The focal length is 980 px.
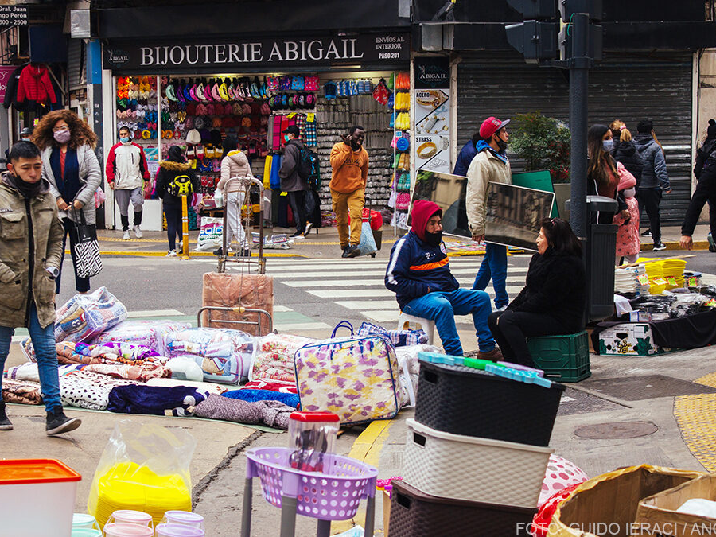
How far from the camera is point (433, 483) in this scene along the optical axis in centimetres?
381

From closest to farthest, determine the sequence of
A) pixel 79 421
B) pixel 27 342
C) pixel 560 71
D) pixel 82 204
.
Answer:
pixel 79 421 → pixel 27 342 → pixel 82 204 → pixel 560 71

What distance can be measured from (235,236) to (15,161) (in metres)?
10.7

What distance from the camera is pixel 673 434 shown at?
19.1 feet

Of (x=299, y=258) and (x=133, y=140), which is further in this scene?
(x=133, y=140)

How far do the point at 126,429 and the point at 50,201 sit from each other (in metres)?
2.33

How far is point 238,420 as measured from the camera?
6.70 metres

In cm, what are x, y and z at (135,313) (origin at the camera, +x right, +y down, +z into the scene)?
(-242, 49, 1071)

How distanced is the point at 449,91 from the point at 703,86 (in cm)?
546

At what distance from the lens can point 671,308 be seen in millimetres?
8717

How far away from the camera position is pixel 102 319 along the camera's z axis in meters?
8.24

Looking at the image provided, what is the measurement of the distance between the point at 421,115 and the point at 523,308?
41.9 ft

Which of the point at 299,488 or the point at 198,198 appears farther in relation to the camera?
the point at 198,198

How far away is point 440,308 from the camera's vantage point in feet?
25.3

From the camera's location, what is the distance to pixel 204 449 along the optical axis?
6.12m

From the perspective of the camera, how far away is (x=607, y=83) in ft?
67.0

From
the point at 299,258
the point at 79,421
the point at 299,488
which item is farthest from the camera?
the point at 299,258

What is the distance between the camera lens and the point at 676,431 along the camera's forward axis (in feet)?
19.3

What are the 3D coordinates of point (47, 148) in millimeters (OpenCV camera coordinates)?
(-3079, -1190, 9737)

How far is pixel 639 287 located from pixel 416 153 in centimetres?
1059

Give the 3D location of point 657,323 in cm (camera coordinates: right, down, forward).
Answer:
(256, 47, 840)

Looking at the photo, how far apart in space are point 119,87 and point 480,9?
7831mm

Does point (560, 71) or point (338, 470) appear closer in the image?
point (338, 470)
